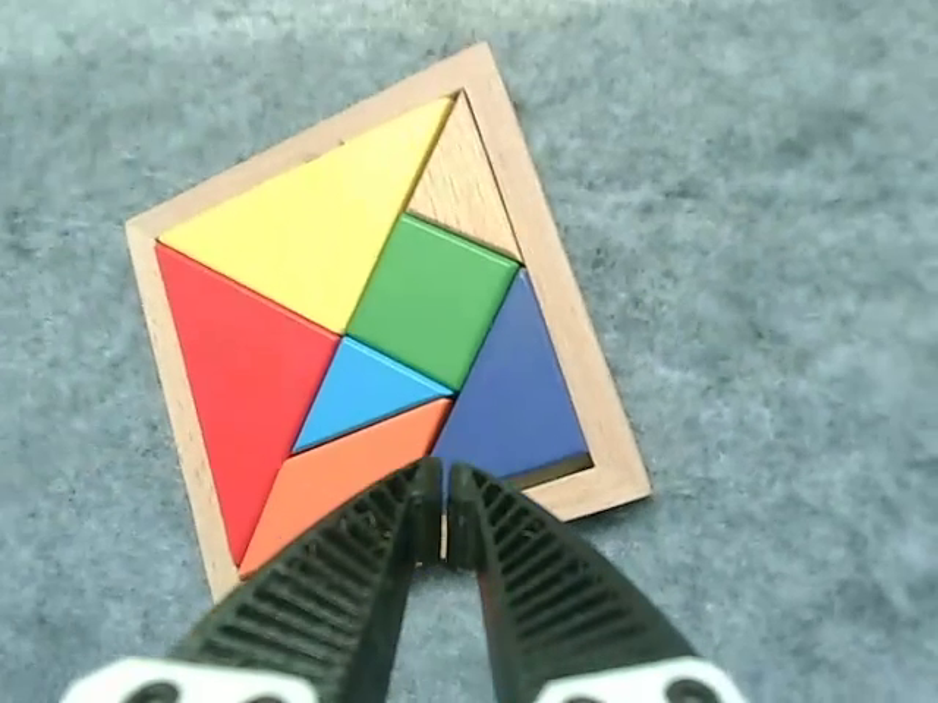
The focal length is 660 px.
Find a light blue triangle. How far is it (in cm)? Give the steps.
Position in the image: (368, 387)
Edge pixels: (344, 339), (373, 420)
Apparent span = √((373 − 344)² + (420 − 339)²) = 86 px
Actual span ≈ 2.3 cm
Distance = focal length × actual span ÷ apparent span = 660 × 2.3 ÷ 86 = 17.7 cm
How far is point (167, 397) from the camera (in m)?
0.189
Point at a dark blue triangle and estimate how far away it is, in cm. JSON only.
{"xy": [506, 397], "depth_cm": 16.1}
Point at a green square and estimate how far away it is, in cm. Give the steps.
Position in the image: (433, 300)
Edge pixels: (399, 362), (462, 238)
Apparent span = √((462 − 399)² + (362 − 238)²) = 139 px
Actual span ≈ 3.5 cm
Distance = focal length × actual span ÷ apparent span = 660 × 3.5 ÷ 139 = 16.6 cm
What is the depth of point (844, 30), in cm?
15.2
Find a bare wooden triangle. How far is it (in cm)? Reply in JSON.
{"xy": [462, 176], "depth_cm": 16.9}
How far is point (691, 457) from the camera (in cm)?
15.4
